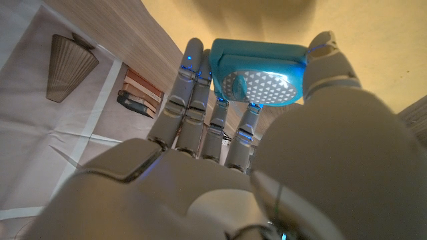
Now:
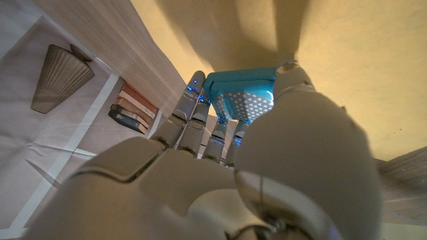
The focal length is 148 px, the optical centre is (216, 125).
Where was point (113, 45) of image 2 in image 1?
[112, 26]
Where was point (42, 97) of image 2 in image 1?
[54, 87]
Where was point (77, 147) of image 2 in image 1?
[93, 132]
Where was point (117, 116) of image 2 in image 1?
[125, 101]
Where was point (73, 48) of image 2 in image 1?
[75, 36]
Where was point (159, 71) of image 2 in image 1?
[158, 48]
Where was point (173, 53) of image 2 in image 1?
[170, 24]
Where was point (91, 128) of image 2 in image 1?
[102, 114]
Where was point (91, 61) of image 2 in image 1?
[94, 49]
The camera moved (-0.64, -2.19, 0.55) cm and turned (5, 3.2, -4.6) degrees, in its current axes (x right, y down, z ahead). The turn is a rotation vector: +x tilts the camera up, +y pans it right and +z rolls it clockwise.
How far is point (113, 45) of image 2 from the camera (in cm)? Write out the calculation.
Match in image 1: (112, 26)
Lens distortion: small, but non-square pixels can throw off triangulation
Estimated depth ≈ 25.0 cm
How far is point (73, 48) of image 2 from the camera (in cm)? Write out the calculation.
Match in image 1: (75, 36)
Lens distortion: small, but non-square pixels can throw off triangulation
Estimated depth ≈ 29.0 cm
